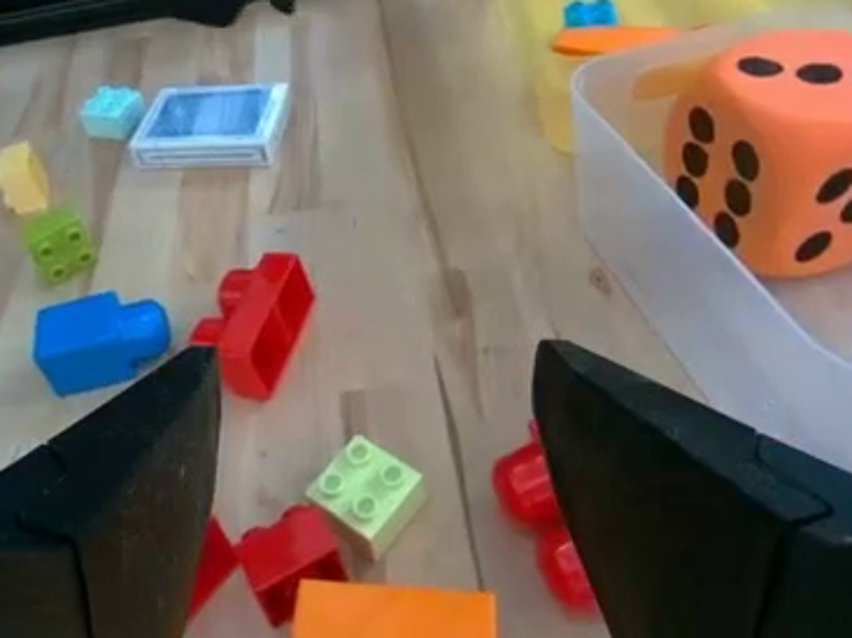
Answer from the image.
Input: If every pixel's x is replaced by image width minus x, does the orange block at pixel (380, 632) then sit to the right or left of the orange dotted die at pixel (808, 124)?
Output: right
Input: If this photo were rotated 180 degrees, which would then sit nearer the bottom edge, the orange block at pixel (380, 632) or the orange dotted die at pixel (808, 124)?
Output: the orange dotted die
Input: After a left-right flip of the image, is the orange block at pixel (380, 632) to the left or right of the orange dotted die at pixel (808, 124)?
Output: right
